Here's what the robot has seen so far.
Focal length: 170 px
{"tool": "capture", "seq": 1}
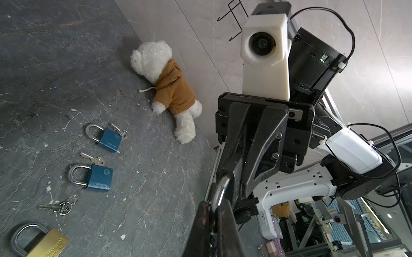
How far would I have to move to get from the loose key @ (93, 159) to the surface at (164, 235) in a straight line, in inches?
8
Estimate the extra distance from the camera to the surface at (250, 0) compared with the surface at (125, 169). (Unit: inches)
8
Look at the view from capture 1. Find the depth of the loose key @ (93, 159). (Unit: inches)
12
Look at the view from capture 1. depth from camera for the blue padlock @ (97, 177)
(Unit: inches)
11
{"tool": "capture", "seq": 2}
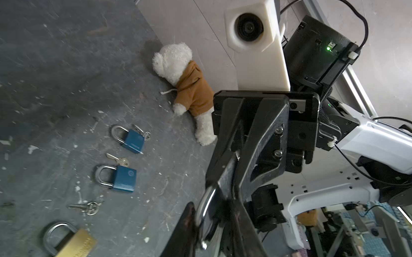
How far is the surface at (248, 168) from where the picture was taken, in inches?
4
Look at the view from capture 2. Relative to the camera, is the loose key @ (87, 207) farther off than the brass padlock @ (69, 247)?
Yes
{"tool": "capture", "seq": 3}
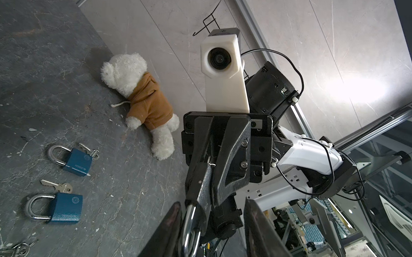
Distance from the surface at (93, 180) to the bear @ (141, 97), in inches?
10
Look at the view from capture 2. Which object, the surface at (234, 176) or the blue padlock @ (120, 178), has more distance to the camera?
blue padlock @ (120, 178)
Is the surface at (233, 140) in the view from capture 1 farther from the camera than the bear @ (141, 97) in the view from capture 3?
No
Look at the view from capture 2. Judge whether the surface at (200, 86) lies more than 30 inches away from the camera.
No
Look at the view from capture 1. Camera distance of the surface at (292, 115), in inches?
7
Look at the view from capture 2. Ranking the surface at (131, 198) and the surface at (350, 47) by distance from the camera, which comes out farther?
surface at (131, 198)
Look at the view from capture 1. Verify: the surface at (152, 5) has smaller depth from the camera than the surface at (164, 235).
No
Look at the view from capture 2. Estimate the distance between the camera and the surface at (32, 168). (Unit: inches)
9
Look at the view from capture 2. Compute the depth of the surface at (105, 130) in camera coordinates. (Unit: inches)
12
